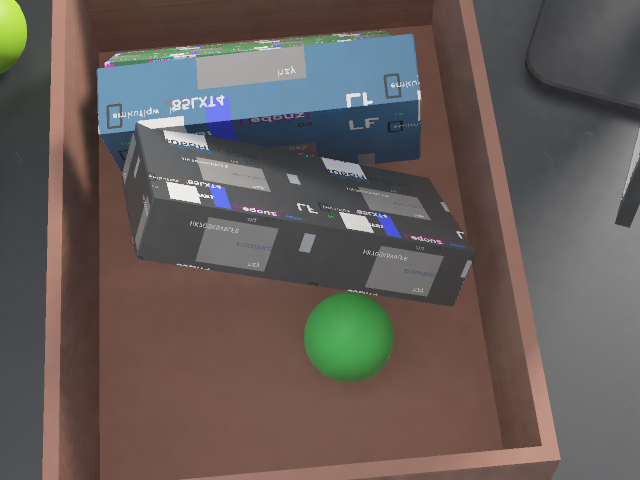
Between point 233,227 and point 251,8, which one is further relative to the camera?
point 251,8

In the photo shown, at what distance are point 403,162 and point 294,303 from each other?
5.11 inches

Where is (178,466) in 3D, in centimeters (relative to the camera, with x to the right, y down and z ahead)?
(-8.5, 13.7, 72.8)

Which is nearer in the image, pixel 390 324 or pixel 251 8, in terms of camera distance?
pixel 390 324

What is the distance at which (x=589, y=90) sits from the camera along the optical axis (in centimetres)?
84.6

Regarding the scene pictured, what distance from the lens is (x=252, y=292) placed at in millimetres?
784

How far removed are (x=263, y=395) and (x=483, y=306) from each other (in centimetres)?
14.9

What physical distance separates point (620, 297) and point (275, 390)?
0.231 meters

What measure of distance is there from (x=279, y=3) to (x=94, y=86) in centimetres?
14.2

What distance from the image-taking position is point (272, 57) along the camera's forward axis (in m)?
0.679

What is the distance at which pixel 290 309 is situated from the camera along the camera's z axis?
777 mm

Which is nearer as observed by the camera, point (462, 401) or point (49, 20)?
point (462, 401)

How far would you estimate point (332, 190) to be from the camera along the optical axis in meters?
0.675

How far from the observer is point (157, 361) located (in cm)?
76.2

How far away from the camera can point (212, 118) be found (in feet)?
2.198

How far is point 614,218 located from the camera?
2.652 feet

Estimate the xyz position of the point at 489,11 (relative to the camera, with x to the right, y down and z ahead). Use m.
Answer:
(0.126, -0.169, 0.894)
